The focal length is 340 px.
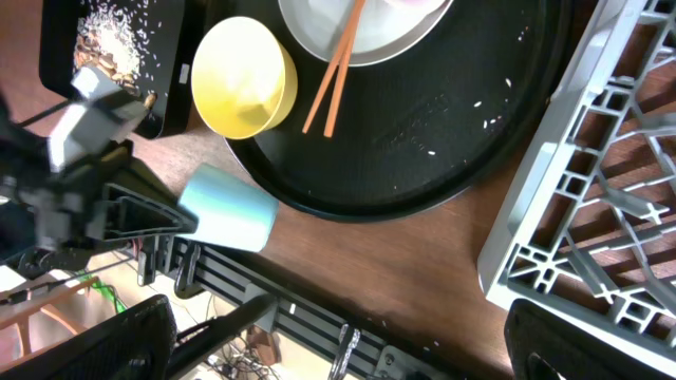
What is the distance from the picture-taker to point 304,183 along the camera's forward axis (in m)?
0.384

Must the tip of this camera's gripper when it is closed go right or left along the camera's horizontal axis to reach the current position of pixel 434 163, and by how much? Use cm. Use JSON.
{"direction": "right", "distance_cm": 9.4}

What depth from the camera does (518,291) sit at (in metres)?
0.276

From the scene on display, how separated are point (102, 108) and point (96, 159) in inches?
1.96

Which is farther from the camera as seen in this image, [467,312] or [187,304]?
[187,304]

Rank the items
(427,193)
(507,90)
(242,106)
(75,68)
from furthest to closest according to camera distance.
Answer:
(75,68), (242,106), (427,193), (507,90)

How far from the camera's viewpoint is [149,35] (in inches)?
17.83

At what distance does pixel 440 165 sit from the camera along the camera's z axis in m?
0.320

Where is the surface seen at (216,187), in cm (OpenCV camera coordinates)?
(-11.6, -0.2, 33.4)

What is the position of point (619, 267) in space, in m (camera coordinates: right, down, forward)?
(0.226, 0.062, 0.270)

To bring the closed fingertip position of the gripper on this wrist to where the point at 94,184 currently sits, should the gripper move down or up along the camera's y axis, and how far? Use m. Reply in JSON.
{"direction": "up", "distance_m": 0.039}

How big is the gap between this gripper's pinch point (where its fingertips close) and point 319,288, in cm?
31.3

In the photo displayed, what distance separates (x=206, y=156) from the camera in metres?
0.444

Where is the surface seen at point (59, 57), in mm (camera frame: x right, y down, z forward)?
(-415, -199, 512)

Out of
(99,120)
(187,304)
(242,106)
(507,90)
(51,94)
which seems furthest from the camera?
(187,304)

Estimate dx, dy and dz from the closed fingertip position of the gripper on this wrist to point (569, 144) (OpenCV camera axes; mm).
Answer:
(135, -61, 100)

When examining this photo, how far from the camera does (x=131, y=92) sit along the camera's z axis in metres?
0.481

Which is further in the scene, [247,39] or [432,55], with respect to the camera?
[247,39]

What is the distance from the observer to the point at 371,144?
1.137 feet

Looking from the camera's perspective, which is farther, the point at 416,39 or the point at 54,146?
the point at 416,39

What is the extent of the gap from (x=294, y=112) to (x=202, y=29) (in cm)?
15.9

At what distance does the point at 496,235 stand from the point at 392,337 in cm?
16.2

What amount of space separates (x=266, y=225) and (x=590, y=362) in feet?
1.057

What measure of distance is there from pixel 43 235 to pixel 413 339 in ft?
1.115

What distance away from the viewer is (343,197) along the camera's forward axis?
1.201ft

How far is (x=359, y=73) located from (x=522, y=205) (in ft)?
0.640

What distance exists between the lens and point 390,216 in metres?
0.330
